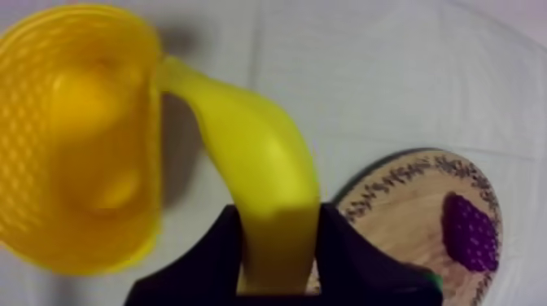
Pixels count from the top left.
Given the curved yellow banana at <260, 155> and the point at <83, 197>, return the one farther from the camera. the point at <83, 197>
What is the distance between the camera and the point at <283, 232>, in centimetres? 12.3 centimetres
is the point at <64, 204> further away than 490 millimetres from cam no
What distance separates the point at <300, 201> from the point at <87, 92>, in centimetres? 30.4 centimetres
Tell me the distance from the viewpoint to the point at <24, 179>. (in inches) 10.1 inches
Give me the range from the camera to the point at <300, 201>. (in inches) 4.7 inches
